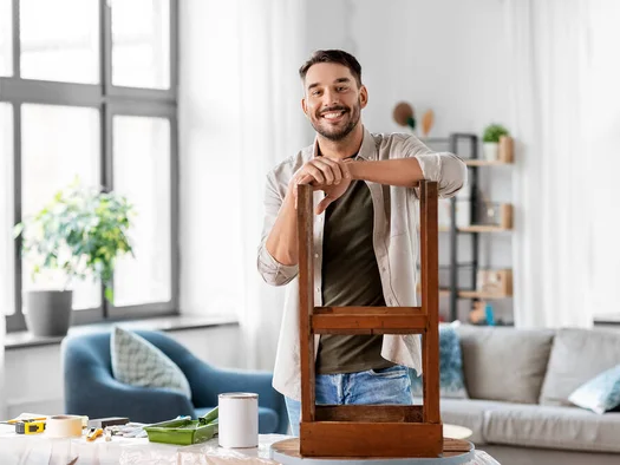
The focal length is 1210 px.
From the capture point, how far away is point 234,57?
22.3ft

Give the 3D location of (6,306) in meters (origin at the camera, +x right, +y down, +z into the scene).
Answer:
(-1.49, 0.36, 5.95)

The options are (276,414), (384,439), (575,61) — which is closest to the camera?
(384,439)

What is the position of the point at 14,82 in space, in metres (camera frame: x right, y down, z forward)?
(-1.47, -0.75, 6.04)

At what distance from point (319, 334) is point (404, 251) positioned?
247mm

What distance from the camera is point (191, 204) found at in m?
7.00

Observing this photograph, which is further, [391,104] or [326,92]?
[391,104]

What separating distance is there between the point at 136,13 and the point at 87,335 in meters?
2.17

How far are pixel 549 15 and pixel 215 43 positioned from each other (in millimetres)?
1881

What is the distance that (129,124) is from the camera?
22.1 feet

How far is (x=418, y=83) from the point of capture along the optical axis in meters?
7.52

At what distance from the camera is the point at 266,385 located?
5.51m

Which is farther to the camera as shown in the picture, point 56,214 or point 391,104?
point 391,104

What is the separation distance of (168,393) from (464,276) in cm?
272

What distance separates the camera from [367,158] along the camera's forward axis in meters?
2.59

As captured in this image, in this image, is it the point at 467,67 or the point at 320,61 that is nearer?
the point at 320,61

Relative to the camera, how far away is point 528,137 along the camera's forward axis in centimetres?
681

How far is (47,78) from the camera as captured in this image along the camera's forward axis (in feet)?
20.5

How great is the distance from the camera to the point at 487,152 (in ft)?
22.9

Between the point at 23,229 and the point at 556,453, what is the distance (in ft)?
9.11

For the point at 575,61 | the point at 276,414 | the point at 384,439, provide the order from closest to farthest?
the point at 384,439, the point at 276,414, the point at 575,61

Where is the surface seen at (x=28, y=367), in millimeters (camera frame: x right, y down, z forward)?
(-1302, 627, 5606)

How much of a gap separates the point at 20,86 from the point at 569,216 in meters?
3.02
